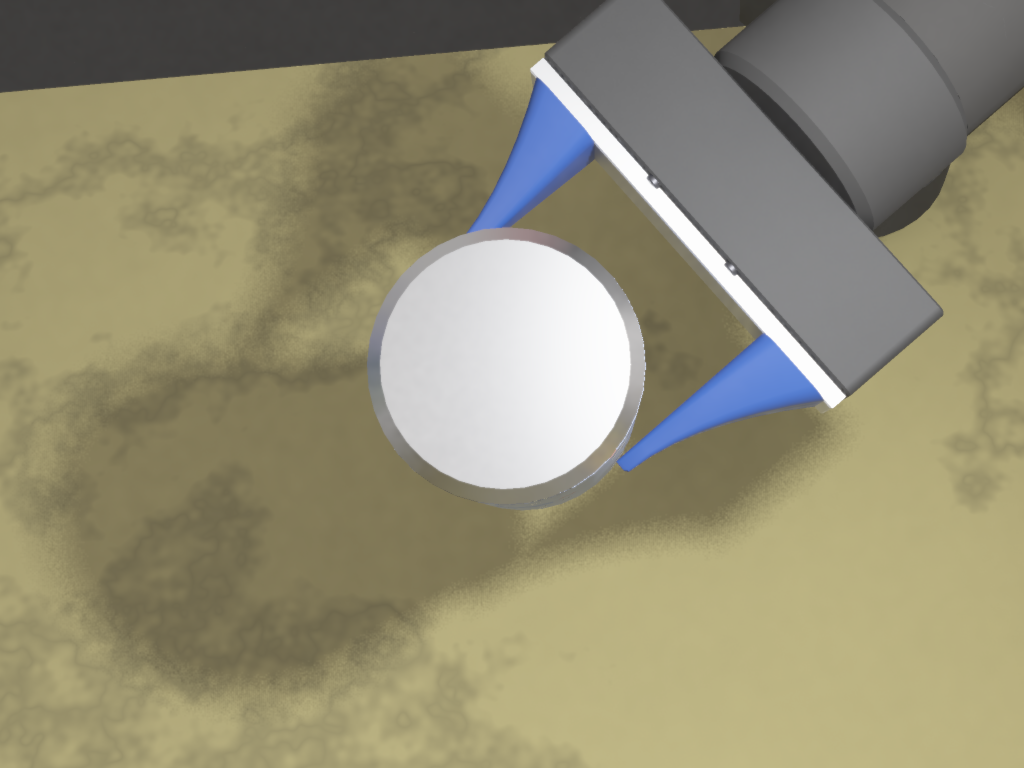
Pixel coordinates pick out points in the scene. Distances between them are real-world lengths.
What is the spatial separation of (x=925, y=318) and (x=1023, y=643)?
0.265 metres

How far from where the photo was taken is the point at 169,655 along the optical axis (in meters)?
0.688

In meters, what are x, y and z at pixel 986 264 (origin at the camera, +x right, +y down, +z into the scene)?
(0.224, -0.057, 0.788)

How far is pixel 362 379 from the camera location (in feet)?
2.484

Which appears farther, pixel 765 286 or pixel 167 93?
pixel 167 93

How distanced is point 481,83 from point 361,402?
0.196 meters

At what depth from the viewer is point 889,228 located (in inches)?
31.03

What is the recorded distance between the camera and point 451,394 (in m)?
0.438

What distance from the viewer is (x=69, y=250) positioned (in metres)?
0.796

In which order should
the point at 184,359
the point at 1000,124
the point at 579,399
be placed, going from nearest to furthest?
1. the point at 579,399
2. the point at 184,359
3. the point at 1000,124

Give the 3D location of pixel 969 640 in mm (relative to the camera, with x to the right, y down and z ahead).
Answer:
(189, 106, 689)

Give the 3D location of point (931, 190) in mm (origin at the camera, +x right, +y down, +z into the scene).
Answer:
(197, -91, 784)

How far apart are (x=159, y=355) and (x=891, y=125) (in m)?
0.407

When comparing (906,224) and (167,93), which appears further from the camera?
(167,93)

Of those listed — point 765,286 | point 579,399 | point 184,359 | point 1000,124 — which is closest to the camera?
point 579,399

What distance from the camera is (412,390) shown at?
43.9cm

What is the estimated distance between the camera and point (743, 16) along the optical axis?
0.722m

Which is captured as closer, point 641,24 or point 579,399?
point 579,399

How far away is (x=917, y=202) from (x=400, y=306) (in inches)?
16.17

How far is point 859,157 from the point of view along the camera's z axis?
46.3 centimetres

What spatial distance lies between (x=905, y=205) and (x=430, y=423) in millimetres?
407

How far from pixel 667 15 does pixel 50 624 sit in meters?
0.379

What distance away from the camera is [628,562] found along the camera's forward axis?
70.8 centimetres
